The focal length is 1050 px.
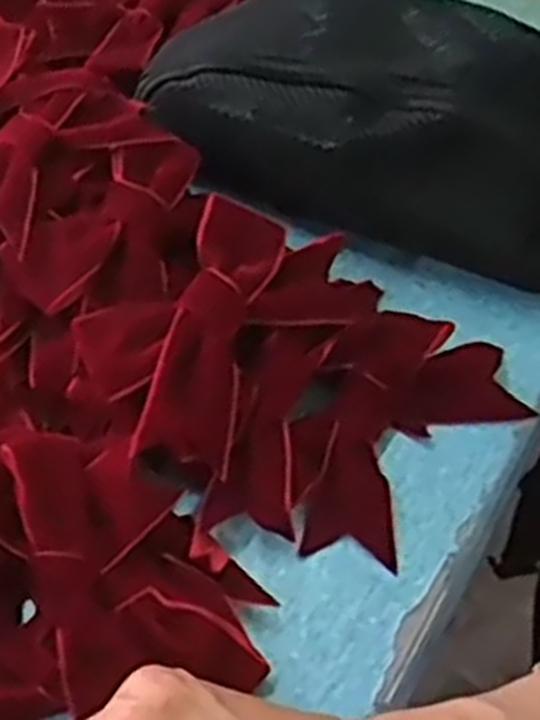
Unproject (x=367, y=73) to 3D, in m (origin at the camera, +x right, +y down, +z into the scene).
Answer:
(0.047, -0.140, 0.516)

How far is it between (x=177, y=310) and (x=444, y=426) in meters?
0.136

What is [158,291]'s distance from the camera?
1.507ft

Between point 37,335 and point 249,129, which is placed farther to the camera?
point 249,129

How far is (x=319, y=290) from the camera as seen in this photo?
0.486 metres

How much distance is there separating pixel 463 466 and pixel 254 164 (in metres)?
0.187

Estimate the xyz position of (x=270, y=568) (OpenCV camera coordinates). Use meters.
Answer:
(0.000, 0.088, 0.455)

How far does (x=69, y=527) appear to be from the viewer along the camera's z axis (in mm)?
422

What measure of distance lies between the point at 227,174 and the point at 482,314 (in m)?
0.151

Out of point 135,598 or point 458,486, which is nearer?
point 135,598

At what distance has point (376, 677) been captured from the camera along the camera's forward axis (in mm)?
427

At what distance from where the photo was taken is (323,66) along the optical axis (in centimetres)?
52.1

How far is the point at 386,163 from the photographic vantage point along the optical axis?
51.1cm

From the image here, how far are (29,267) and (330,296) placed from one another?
138 millimetres

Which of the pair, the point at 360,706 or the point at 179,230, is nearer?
the point at 360,706

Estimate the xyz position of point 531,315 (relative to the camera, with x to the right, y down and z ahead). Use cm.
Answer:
(12.7, -2.2, 52.9)

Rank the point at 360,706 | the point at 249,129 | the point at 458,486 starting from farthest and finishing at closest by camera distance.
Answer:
1. the point at 249,129
2. the point at 458,486
3. the point at 360,706

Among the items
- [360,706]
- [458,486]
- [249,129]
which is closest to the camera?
[360,706]

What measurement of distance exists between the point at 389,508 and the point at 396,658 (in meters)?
0.064

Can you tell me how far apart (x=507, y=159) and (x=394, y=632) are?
0.223 meters

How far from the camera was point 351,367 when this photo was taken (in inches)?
19.30

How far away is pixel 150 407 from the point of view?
0.432 meters

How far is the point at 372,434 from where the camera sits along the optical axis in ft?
1.604
